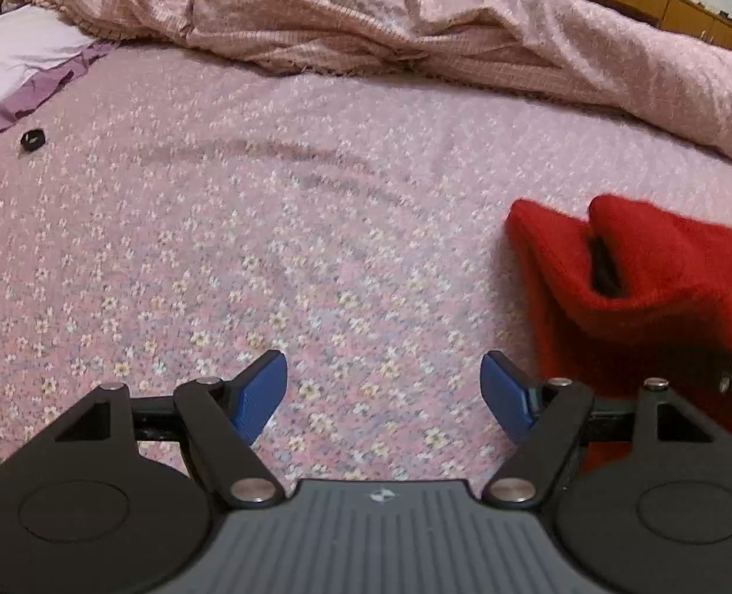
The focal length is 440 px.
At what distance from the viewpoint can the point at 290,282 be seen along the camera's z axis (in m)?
0.27

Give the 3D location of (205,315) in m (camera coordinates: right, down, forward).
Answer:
(-0.095, 0.012, 0.248)

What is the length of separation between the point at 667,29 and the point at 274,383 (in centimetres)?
253.0

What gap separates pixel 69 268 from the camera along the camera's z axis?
0.25 m

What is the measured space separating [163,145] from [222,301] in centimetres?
20.5

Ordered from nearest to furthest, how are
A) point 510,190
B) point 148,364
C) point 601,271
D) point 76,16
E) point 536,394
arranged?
point 536,394
point 148,364
point 601,271
point 510,190
point 76,16

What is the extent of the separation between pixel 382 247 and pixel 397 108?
0.809ft

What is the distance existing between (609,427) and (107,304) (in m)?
0.27

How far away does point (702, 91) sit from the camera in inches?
19.05

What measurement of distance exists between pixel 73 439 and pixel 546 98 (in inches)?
26.06

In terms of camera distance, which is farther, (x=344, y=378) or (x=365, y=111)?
(x=365, y=111)

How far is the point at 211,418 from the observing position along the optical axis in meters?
0.08

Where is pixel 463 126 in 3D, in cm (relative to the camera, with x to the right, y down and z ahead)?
(11.0, -19.2, 46.2)

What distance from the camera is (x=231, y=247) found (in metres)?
0.29

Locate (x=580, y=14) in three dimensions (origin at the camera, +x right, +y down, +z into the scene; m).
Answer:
(0.299, -0.389, 0.466)

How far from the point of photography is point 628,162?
1.539 feet

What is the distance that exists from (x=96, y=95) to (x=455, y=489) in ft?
1.88

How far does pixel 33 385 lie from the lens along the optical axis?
193 mm

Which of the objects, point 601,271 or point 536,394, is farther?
point 601,271

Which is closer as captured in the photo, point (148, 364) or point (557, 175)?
point (148, 364)

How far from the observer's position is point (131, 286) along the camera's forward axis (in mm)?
252

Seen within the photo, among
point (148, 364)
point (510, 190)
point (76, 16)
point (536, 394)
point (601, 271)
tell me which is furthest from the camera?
point (76, 16)

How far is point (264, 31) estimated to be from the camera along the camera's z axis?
0.49 m
